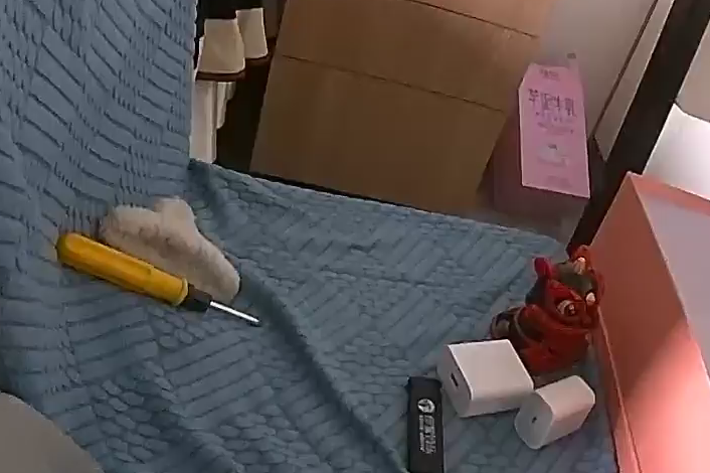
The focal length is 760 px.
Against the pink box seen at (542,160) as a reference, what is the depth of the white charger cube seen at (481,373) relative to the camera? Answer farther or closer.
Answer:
closer
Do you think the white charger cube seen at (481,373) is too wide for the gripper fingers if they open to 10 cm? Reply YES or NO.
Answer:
NO
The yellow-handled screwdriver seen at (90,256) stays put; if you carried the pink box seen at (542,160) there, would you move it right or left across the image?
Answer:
left
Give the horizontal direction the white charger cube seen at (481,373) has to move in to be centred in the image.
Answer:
left
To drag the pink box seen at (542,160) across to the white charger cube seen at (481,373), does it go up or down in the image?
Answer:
down
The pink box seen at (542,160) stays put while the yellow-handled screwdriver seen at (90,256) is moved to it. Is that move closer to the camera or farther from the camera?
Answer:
farther
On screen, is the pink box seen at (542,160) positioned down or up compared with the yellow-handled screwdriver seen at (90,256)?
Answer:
up
